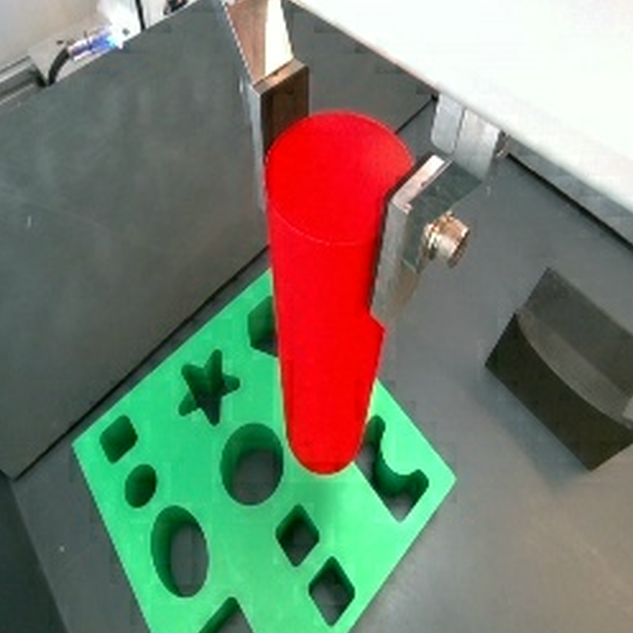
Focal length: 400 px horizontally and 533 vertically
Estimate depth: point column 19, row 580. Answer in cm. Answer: I'd say 30.8 cm.
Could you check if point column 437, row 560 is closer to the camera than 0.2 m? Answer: No.
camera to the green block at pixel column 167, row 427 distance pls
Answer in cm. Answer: The green block at pixel column 167, row 427 sits about 34.3 cm away.
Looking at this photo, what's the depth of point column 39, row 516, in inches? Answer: Around 14.0 in.
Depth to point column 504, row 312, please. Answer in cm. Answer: Looks like 46.1 cm.
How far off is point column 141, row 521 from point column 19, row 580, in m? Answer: Straight line: 0.105 m.
